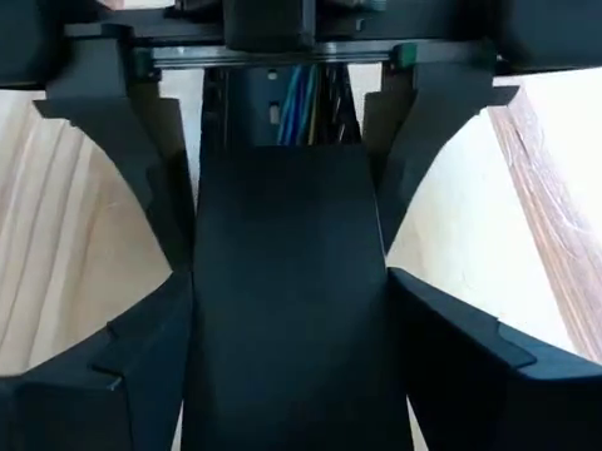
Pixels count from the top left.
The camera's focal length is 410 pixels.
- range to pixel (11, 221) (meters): 0.176
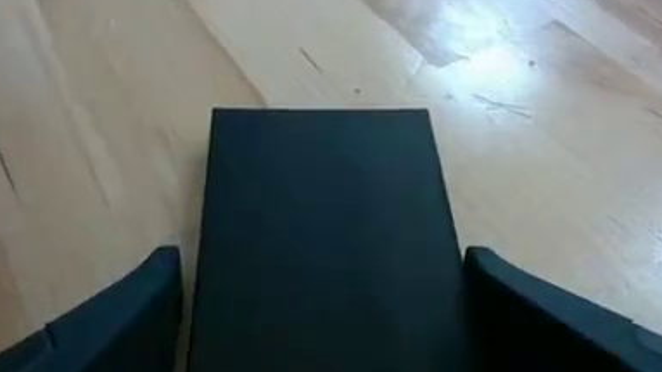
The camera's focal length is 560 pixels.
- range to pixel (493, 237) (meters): 0.125
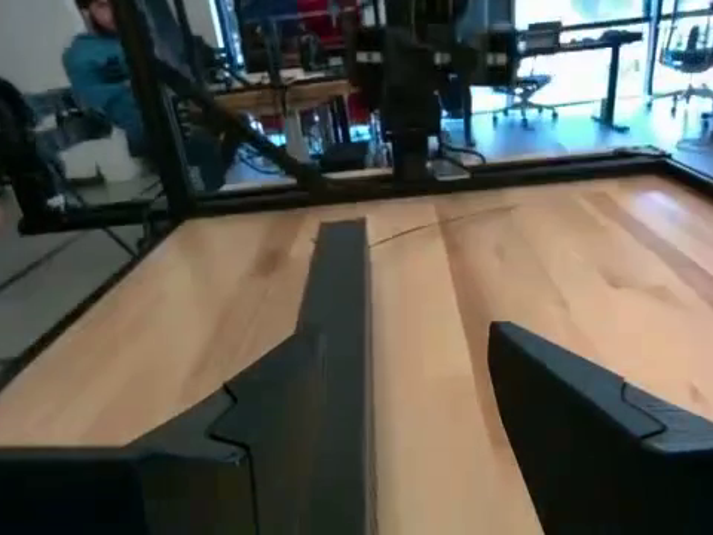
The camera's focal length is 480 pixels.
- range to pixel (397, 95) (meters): 0.545
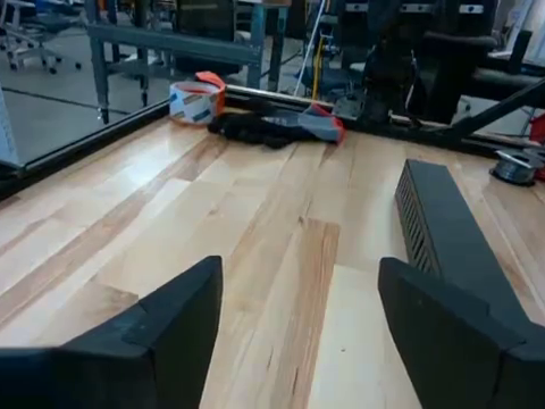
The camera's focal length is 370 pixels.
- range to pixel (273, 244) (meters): 0.353
